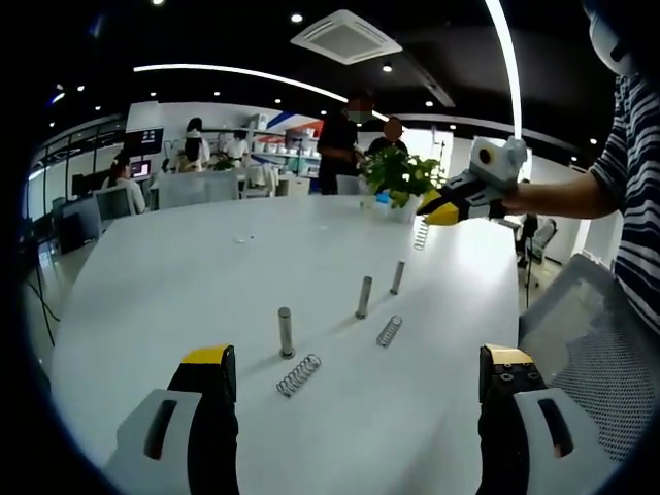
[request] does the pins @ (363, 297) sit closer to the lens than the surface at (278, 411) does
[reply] No
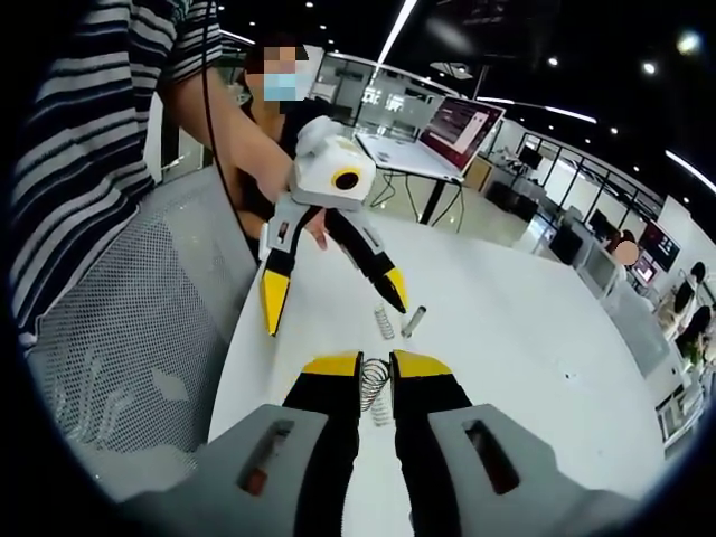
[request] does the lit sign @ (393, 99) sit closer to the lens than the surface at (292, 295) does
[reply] No
